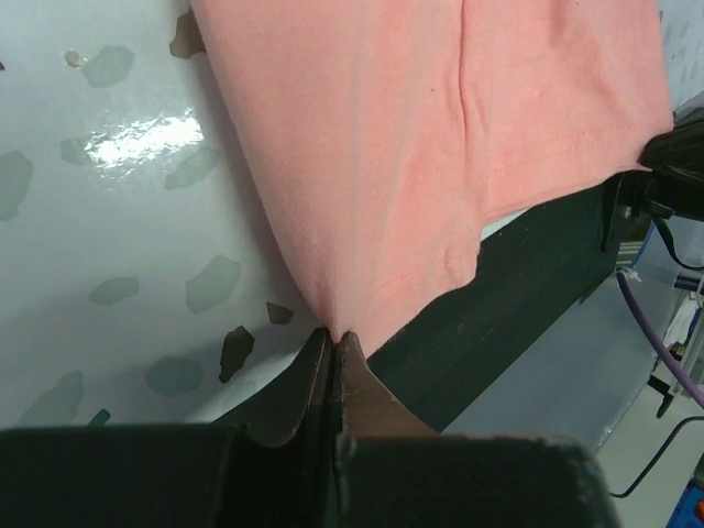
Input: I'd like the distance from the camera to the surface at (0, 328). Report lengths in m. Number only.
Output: 0.10
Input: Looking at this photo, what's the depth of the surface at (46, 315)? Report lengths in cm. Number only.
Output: 10
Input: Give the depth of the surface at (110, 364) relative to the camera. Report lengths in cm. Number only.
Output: 12
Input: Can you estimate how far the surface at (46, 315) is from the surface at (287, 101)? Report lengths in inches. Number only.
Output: 3
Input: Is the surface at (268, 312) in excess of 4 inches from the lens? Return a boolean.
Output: True
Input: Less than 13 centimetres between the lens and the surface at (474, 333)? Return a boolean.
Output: False
